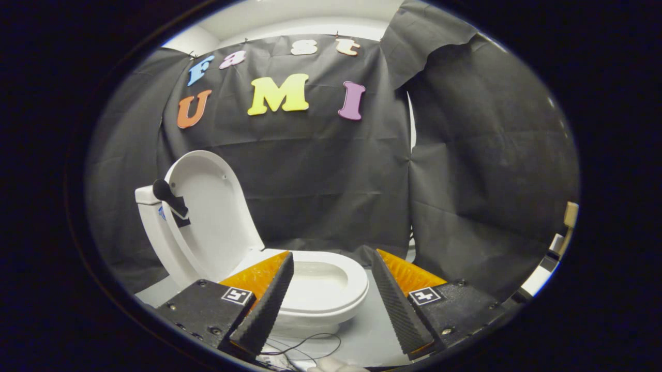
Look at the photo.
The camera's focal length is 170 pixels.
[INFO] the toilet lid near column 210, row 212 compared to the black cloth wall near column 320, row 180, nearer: The toilet lid.
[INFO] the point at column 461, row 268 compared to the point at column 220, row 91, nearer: The point at column 461, row 268.
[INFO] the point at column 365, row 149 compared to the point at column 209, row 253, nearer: The point at column 209, row 253.
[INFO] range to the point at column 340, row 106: 94 cm.
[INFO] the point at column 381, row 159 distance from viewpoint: 101 cm.
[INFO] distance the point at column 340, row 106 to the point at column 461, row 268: 120 cm.
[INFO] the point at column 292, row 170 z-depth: 102 cm.
